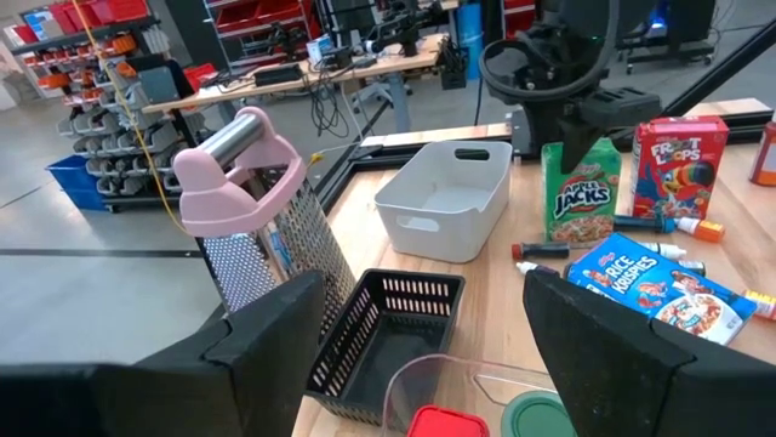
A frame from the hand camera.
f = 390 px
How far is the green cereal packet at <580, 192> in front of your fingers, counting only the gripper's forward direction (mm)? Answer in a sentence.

The approach-axis offset between the TCP and the green cereal packet at <580, 192> is 324 millimetres.

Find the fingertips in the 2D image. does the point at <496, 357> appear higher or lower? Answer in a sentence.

In the 2D image, the point at <496, 357> appears lower than the fingertips.

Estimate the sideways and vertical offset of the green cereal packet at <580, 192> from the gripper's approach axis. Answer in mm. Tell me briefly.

Move 199 millimetres to the right and 62 millimetres down.

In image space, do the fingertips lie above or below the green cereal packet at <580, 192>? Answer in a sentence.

In the frame, the fingertips are below the green cereal packet at <580, 192>.

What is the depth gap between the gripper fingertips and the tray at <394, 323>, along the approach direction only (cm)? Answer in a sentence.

Only counting the approach direction, the tray at <394, 323> is forward of the fingertip plane by 27.1 centimetres.

